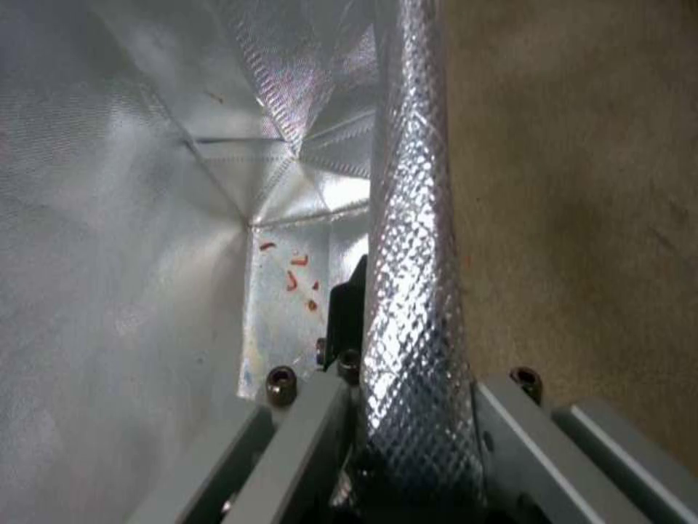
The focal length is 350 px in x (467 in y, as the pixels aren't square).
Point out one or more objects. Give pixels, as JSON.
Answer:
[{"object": "foil-lined wall", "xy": [411, 291]}]

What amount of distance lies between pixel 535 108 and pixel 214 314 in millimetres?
755

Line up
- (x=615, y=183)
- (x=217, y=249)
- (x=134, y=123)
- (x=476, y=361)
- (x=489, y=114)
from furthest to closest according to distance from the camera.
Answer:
1. (x=489, y=114)
2. (x=615, y=183)
3. (x=476, y=361)
4. (x=217, y=249)
5. (x=134, y=123)

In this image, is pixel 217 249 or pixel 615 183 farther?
pixel 615 183

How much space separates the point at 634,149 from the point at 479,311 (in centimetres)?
40.9

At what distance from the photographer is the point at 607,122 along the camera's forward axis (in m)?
0.71

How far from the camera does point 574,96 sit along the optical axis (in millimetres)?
754

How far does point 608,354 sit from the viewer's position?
0.52 metres

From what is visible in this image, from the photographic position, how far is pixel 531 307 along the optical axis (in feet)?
1.86

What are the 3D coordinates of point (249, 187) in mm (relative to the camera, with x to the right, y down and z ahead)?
(-89, -50, 311)

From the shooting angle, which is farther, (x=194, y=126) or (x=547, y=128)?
(x=547, y=128)

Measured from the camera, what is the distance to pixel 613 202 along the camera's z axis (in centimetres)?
62.7

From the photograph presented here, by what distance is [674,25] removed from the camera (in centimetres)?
78.0

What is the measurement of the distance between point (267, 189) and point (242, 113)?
0.213 ft

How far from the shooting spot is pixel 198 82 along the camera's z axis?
9.40 inches

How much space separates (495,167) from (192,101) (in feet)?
2.03

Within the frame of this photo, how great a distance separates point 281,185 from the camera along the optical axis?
1.000 feet

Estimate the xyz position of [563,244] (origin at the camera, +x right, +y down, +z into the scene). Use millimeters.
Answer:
(371, -25, 608)
